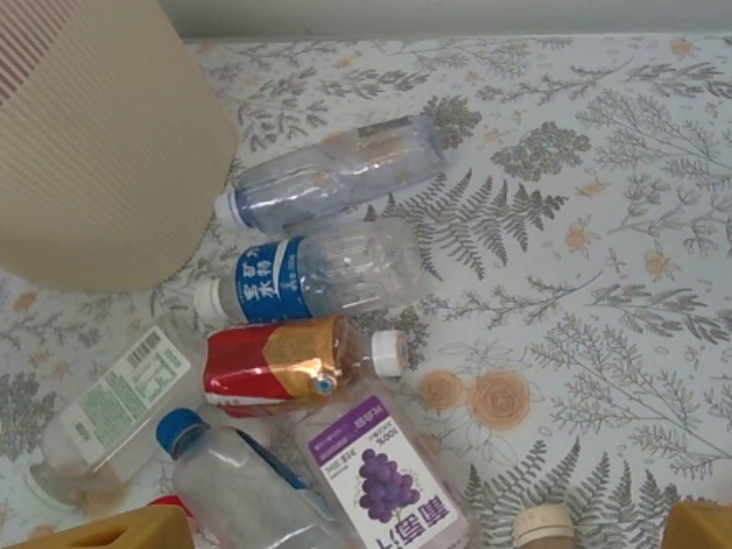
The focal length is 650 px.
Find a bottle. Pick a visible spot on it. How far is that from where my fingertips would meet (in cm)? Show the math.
Where the fingertips would meet: at (428, 537), depth ≈ 9.4 cm
Bottle: at (354, 166), depth ≈ 48.7 cm
Forward = object depth - fingertip depth = 48.7 - 9.4 = 39.3 cm
Right of the fingertips ≈ -5.3 cm
Down from the fingertips ≈ -13.5 cm
Straight-line distance = sqrt(forward^2 + right^2 + down^2) = sqrt(39.3^2 + (-5.3)^2 + (-13.5)^2) = 41.9 cm
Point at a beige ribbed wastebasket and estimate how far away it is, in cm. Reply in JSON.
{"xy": [66, 142], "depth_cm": 41.1}
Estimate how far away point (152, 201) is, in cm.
48.7
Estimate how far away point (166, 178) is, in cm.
49.4
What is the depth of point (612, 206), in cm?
46.6
